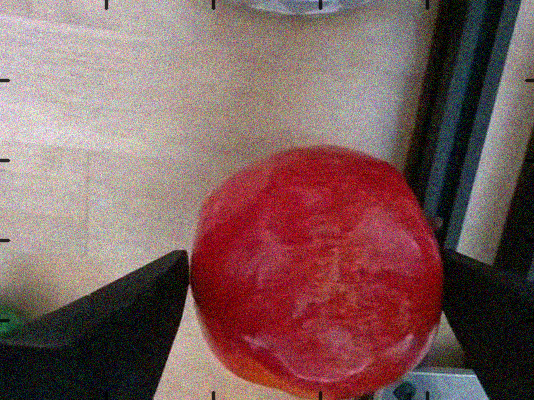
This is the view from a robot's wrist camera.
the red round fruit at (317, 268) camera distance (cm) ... 8.3
